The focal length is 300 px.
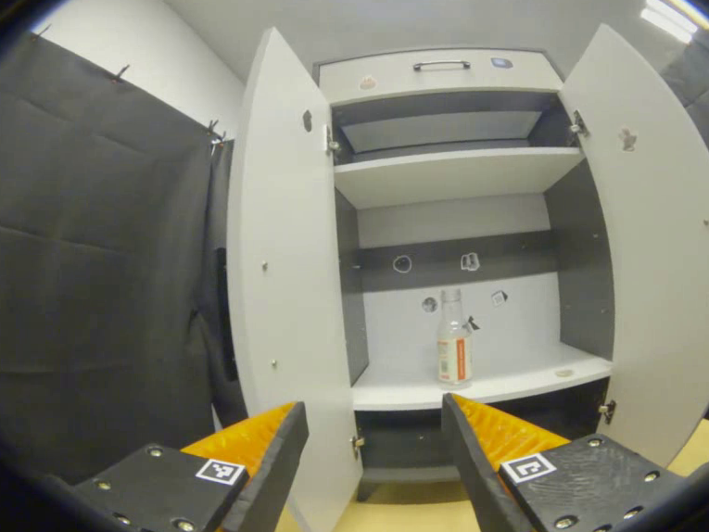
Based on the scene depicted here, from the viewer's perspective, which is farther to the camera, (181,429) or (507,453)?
(181,429)

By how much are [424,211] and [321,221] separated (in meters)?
0.397

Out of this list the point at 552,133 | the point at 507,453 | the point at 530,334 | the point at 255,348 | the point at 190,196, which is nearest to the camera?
the point at 507,453

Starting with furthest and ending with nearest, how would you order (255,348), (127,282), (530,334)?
(127,282), (530,334), (255,348)

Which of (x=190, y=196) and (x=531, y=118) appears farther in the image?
(x=190, y=196)

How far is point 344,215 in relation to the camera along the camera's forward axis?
63.0 cm

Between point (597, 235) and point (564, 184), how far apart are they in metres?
0.176

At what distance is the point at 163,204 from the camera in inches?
35.94

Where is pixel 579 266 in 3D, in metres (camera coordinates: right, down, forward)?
(0.485, 0.008, 0.508)

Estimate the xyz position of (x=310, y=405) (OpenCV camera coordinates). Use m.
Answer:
(-0.051, 0.181, 0.302)

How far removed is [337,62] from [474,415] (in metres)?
0.724

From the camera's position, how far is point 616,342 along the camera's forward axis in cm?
34.9

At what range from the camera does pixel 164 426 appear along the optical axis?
26.98 inches

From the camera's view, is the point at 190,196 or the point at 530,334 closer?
the point at 530,334

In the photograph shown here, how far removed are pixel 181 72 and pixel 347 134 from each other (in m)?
1.735

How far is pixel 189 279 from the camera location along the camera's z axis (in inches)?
39.16

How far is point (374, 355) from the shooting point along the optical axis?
73.6 centimetres

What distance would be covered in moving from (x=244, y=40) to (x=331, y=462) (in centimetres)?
274.4

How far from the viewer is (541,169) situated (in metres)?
0.487

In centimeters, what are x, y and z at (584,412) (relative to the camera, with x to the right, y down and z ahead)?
(48.8, 37.6, 42.1)

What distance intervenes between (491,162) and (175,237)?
105.0 centimetres

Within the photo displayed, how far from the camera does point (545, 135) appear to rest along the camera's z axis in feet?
1.727

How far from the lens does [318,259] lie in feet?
1.283
